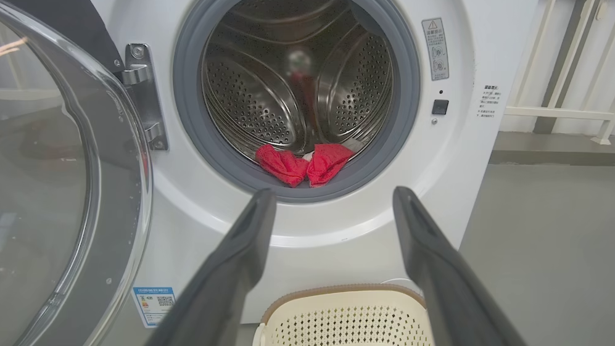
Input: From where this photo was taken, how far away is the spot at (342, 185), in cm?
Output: I'd estimate 48.7 cm.
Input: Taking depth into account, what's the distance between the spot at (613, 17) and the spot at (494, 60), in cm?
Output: About 154.3 cm, straight-line.
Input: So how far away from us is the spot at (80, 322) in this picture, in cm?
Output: Depth: 29.4 cm.
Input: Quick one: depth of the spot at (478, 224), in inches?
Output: Depth: 37.2 in.
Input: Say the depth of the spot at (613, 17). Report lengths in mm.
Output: 1216 mm from the camera.
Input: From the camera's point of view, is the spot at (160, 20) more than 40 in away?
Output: No
